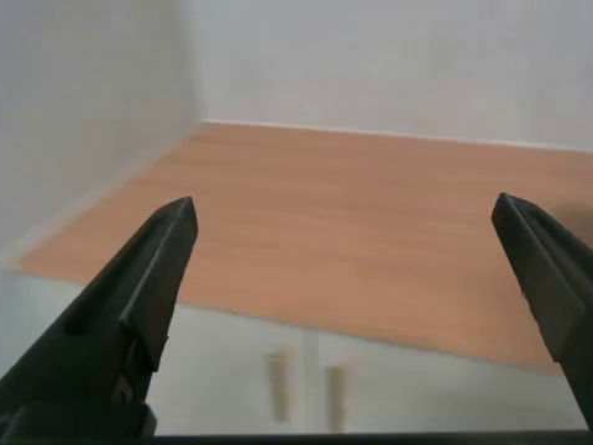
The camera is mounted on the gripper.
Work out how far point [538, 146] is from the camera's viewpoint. 87.4 centimeters
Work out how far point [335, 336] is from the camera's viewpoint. 45.8 centimeters
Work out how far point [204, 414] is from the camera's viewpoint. 66.2 centimeters
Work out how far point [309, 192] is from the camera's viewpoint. 74.5 centimeters
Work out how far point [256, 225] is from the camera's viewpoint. 64.8 centimeters
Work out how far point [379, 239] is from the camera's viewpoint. 60.8 centimeters
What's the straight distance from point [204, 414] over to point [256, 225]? 32.5 centimeters
